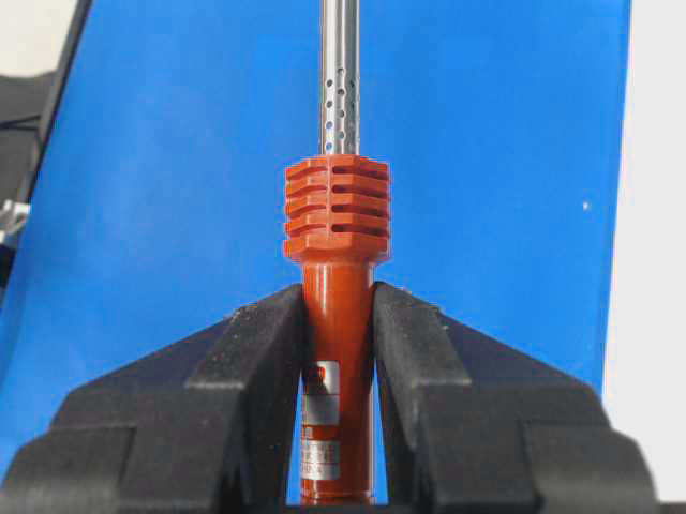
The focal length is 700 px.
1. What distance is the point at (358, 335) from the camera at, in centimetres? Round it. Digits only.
15
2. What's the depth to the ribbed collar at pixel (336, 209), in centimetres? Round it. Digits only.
15
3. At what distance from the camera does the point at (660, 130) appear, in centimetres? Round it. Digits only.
32
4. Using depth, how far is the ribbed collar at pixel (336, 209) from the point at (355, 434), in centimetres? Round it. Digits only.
5
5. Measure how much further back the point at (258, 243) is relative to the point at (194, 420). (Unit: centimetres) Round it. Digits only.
26
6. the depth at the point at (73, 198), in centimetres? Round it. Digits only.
32
